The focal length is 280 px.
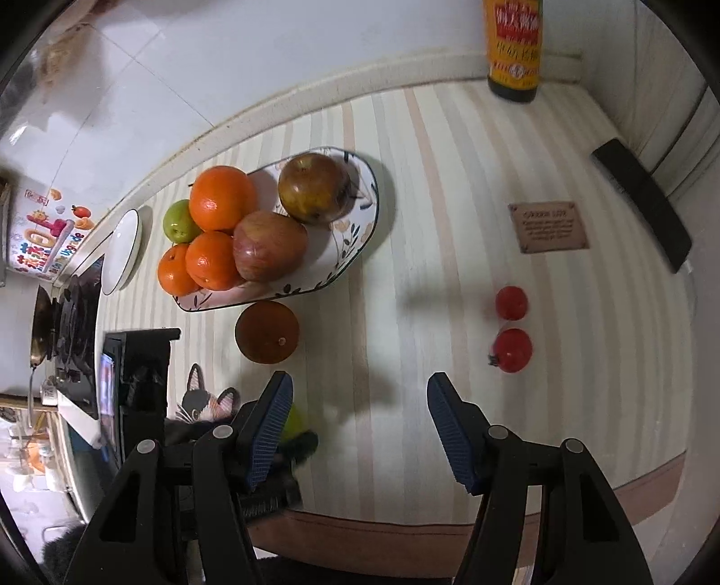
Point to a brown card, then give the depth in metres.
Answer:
[548, 226], 0.196 metres

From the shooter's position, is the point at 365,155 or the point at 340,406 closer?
the point at 340,406

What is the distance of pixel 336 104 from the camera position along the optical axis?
11.68 inches

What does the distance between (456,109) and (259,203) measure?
0.25 meters

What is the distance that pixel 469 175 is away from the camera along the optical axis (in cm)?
22.6

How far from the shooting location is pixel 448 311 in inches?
8.32

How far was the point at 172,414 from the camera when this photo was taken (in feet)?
0.94

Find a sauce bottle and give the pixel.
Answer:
(513, 45)

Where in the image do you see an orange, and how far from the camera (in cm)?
[268, 332], 20.7 cm

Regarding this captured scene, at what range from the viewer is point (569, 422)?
16.1 centimetres

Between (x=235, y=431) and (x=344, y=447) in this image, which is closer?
(x=235, y=431)

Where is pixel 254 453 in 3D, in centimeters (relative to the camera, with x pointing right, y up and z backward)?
(-2.9, -4.2, -6.6)

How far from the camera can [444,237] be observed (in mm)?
223

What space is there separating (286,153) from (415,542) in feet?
1.44

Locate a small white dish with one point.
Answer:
(122,252)

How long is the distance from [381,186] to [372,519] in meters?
0.31

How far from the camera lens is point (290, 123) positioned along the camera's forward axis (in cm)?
31.5

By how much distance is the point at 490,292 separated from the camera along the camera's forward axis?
20.3cm

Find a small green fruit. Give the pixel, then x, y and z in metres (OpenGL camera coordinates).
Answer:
(179, 222), at (-0.201, 0.093, -0.255)

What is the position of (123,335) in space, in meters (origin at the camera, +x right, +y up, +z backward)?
(-0.105, -0.014, -0.091)

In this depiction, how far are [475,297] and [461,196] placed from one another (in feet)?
0.30

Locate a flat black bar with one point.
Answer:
(641, 205)

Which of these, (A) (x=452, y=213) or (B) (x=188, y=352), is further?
(B) (x=188, y=352)
